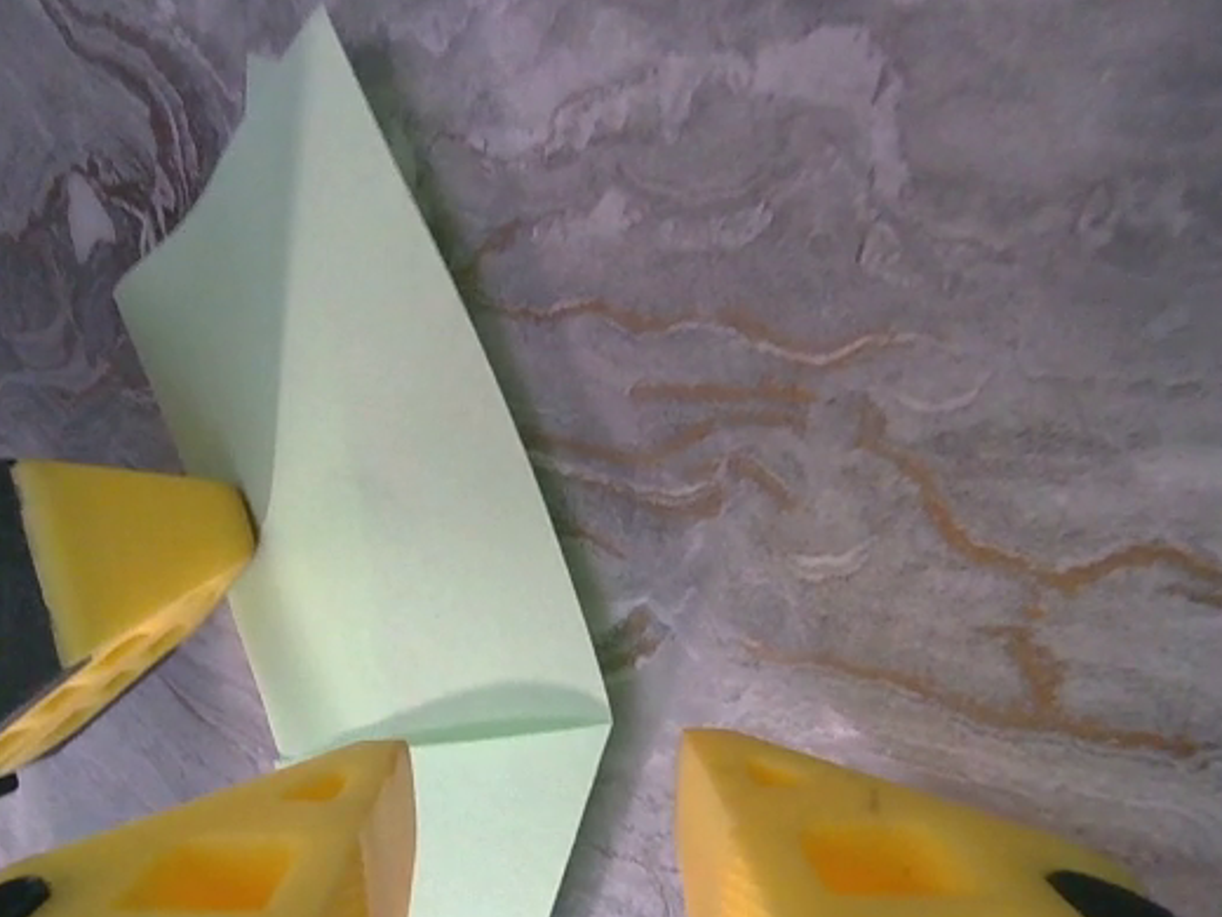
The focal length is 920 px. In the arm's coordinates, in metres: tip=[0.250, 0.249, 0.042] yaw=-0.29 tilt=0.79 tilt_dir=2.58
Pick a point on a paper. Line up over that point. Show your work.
Paper: pixel (405, 605)
Going straight down, the gripper lands at: (695, 682)
Error right in the image ≈ -0.054 m
Error up in the image ≈ -0.006 m, after correcting for the viewing angle (in raw pixels, the point is above the landing spot)
Image right, in the arm's axes = (cos(yaw), sin(yaw)) = (cos(-0.29), sin(-0.29)) = (0.958, -0.286)
Image up, in the arm's axes = (-sin(yaw), cos(yaw)) = (0.286, 0.958)
Move = error right · image right + error up · image up = -0.054 · (0.958, -0.286) + (-0.006) · (0.286, 0.958) = (-0.053, 0.010) m
New position = tip + move = (0.250, 0.249) + (-0.053, 0.010) = (0.197, 0.259) m
Distance to move = √((-0.053)² + 0.010²) = 0.054 m
Lined up before the move (within 0.02 m)? 0.054 ≥ 0.02, so no
